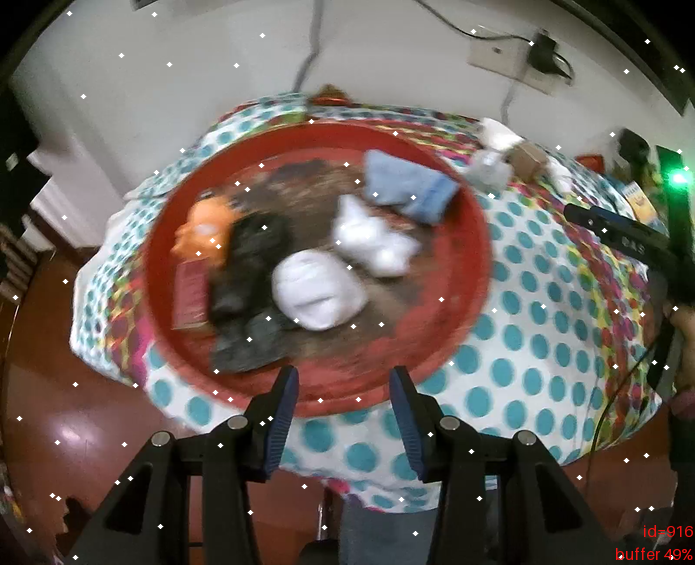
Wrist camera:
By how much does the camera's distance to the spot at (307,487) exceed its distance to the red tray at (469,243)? 15.7 inches
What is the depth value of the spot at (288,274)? 7.0 inches
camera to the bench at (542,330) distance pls 7.8 inches
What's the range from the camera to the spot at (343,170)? 11.2 inches
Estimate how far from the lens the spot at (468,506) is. 1.7 inches
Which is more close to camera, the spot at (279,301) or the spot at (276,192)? The spot at (279,301)
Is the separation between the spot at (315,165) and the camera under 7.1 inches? No
